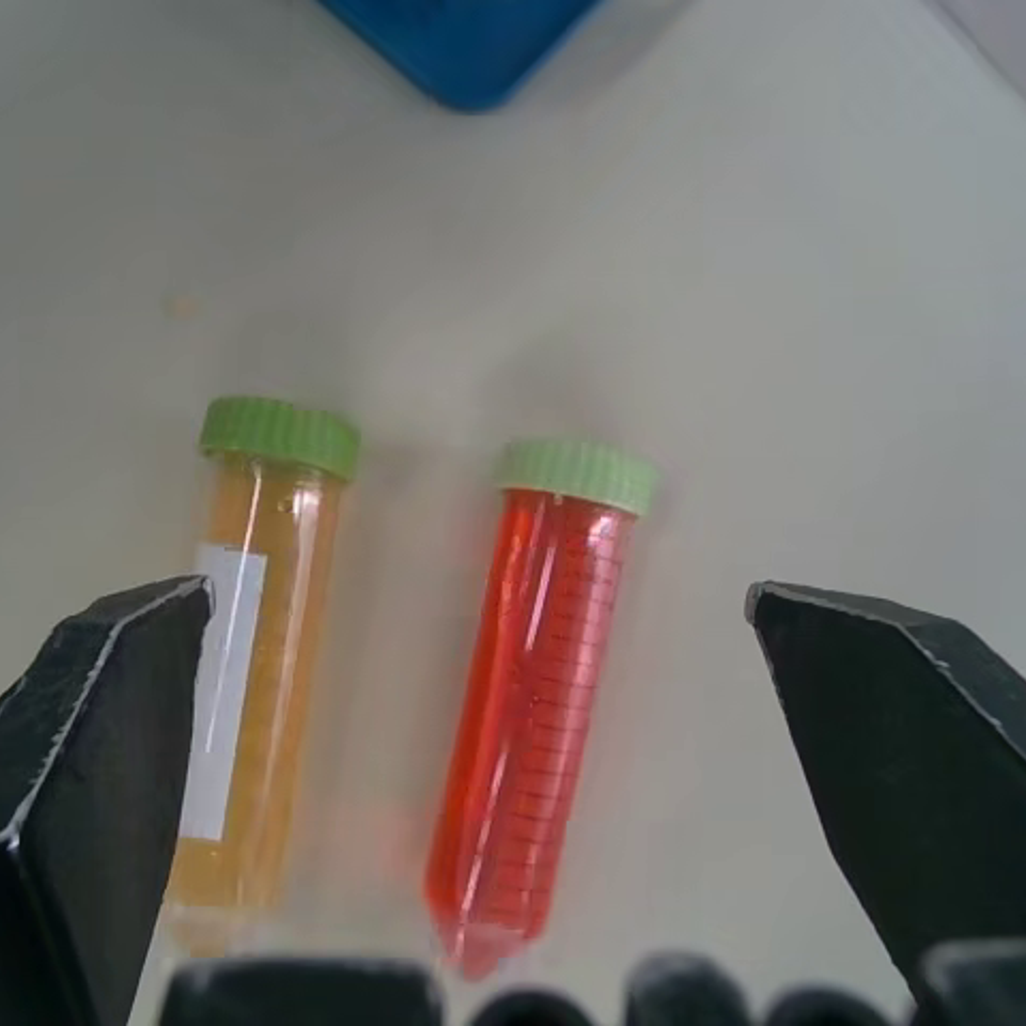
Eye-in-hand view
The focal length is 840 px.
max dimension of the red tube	11.9 cm
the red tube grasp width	2.9 cm
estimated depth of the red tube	18.1 cm
